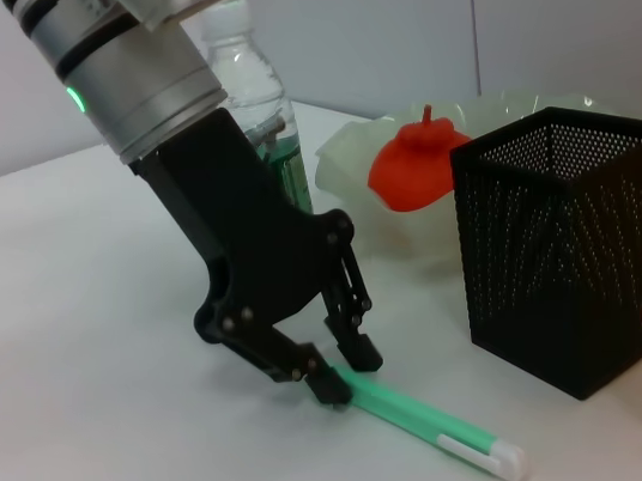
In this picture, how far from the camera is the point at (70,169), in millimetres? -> That's 802 mm.
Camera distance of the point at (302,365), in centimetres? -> 31.6 cm.
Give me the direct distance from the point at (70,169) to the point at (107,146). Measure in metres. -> About 0.070 m.
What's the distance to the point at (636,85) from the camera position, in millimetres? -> It's 512 mm away.
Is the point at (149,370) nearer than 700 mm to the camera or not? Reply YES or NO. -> YES.
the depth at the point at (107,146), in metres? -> Roughly 0.860 m.
